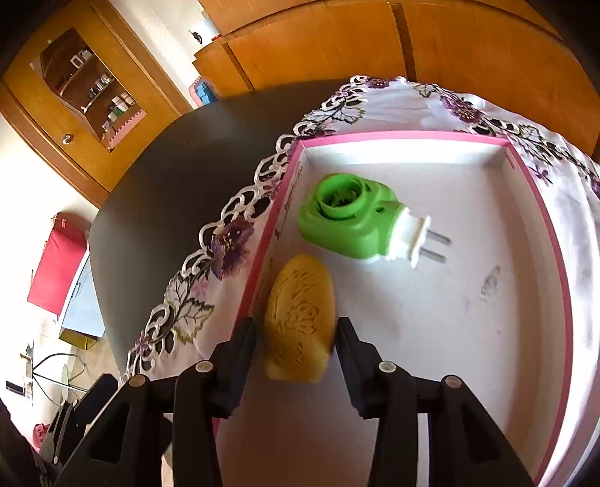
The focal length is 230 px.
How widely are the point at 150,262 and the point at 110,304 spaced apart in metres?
0.107

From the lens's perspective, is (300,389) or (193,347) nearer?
(300,389)

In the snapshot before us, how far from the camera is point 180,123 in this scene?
1.774ft

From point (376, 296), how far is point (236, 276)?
0.342ft

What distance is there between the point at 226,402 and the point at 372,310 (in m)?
0.090

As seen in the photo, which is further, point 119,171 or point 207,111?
point 119,171

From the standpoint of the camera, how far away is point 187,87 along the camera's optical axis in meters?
1.146

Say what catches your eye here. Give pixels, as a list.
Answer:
- pink-rimmed tray [539,209]

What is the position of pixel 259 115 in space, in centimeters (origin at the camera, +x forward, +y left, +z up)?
(31.5, 5.7, 23.6)

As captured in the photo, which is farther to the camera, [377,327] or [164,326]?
[164,326]

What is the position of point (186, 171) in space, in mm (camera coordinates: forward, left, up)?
(317, 171, 144)

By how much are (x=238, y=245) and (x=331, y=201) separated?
0.094m

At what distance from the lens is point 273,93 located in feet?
1.178

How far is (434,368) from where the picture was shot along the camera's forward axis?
9.5cm

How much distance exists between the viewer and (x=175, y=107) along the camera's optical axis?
1255 millimetres

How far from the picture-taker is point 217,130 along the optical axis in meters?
0.357

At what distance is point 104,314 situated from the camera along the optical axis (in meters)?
0.248

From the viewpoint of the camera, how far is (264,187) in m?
0.211
